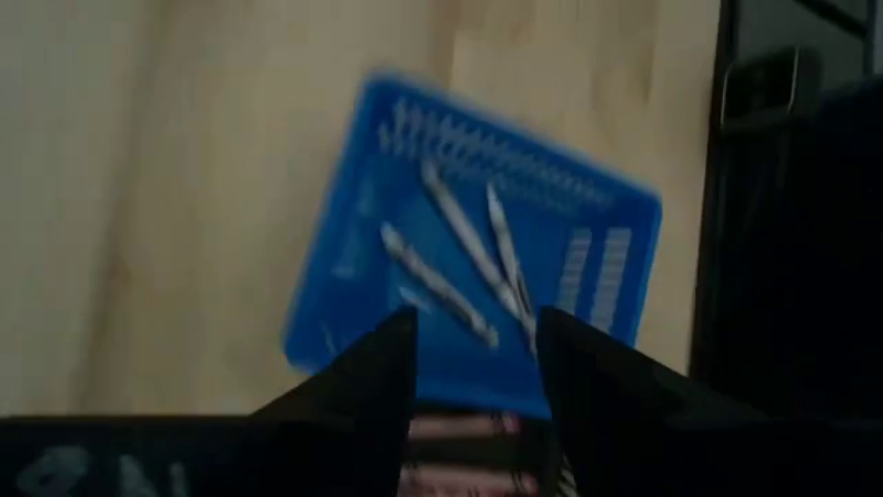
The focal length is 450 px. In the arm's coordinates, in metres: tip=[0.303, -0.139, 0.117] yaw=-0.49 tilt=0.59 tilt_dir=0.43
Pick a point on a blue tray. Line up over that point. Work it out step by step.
Blue tray: at (584, 216)
Going straight down, the gripper lands at: (376, 316)
Gap right in the image ≈ 0.108 m
Gap up in the image ≈ 0.052 m
Image right, in the arm's axes = (cos(yaw), sin(yaw)) = (cos(-0.49), sin(-0.49)) = (0.882, -0.471)
Image up, in the arm's axes = (-sin(yaw), cos(yaw)) = (0.471, 0.882)
Move = gap right × image right + gap up × image up = 0.108 × (0.882, -0.471) + 0.052 × (0.471, 0.882) = (0.120, -0.005) m
New position = tip + move = (0.303, -0.139) + (0.120, -0.005) = (0.423, -0.144) m
Length of the move = √(0.120² + (-0.005)²) = 0.120 m
Lined up before the move (within 0.02 m)? 0.120 ≥ 0.02, so no
